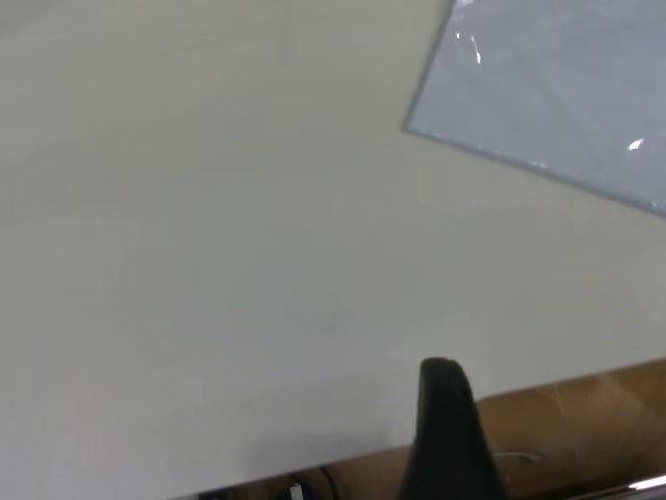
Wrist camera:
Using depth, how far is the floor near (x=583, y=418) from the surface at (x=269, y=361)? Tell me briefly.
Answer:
I'd say 39.5 inches.
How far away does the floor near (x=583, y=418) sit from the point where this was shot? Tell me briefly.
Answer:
52.9 inches from the camera.
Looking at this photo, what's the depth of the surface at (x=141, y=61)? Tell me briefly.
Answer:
It's about 24.6 inches away.
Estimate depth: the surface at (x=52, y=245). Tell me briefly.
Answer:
Approximately 23.0 inches.
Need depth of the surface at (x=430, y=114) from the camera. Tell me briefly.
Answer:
23.8 inches.
